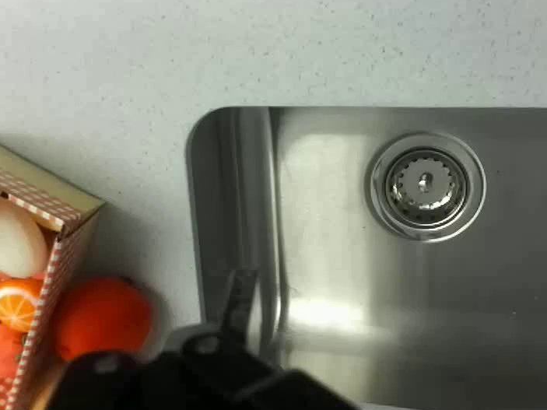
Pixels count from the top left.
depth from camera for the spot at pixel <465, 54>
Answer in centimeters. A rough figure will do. 39 cm from the camera.
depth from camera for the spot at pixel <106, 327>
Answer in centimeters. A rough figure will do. 47 cm from the camera.
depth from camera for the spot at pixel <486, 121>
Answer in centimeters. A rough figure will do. 55 cm from the camera.
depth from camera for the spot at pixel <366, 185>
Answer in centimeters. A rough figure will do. 60 cm from the camera.
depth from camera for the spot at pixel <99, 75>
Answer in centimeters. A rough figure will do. 48 cm from the camera.
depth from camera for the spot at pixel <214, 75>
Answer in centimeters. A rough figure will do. 45 cm from the camera.
